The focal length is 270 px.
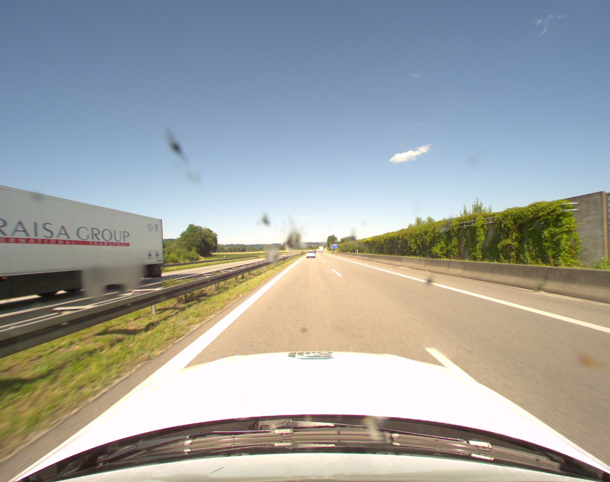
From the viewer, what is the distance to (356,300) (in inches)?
329

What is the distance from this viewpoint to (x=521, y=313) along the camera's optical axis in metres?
6.36

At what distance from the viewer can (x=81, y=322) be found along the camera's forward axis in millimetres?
3959

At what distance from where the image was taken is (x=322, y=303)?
26.2ft

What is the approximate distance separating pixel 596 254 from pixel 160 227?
21603mm

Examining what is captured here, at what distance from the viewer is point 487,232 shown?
15.6m

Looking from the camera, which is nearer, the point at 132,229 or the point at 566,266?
the point at 566,266

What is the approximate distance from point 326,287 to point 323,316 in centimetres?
495

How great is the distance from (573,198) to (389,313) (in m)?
9.81

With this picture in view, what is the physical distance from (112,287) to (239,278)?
608cm

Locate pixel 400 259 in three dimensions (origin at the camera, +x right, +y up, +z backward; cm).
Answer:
(879, -168, -2506)

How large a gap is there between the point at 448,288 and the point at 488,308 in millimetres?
3665

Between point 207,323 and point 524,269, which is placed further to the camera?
point 524,269

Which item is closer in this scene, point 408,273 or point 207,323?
point 207,323

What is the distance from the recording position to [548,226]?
448 inches

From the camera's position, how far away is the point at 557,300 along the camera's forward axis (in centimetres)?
775

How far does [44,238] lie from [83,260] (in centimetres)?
186

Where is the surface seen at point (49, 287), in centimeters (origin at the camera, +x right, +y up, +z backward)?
(-957, -172, -1033)

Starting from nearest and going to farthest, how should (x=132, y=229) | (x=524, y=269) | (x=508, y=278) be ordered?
(x=524, y=269), (x=508, y=278), (x=132, y=229)

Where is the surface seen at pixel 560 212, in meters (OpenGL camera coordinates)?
(10.12, 1.10, -10.82)

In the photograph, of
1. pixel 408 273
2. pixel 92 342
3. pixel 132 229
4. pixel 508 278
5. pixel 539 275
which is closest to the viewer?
pixel 92 342

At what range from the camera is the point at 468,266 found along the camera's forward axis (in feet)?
46.6

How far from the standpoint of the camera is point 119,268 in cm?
1395
